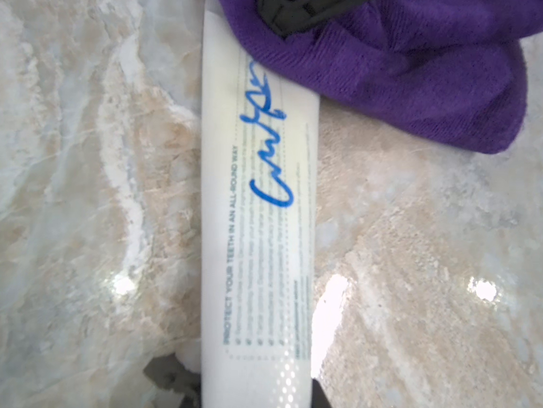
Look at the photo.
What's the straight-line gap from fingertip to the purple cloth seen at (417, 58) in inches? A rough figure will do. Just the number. 5
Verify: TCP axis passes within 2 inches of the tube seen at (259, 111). Nope
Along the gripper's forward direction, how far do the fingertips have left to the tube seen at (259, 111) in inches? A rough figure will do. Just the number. 2
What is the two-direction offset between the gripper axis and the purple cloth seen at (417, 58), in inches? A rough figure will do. 3 right, 3 up
